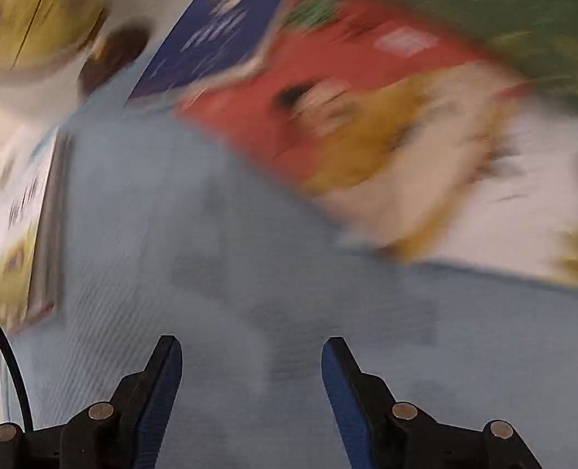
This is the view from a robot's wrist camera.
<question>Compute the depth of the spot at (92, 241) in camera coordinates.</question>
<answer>25.1 cm</answer>
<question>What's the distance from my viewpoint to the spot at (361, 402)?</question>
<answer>8.0 cm</answer>
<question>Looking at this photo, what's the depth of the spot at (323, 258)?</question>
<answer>17.4 cm</answer>
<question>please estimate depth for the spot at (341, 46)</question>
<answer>19.6 cm</answer>
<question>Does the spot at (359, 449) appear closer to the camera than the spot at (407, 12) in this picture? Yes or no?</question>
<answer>yes</answer>
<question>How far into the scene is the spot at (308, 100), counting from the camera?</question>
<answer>19.6 cm</answer>
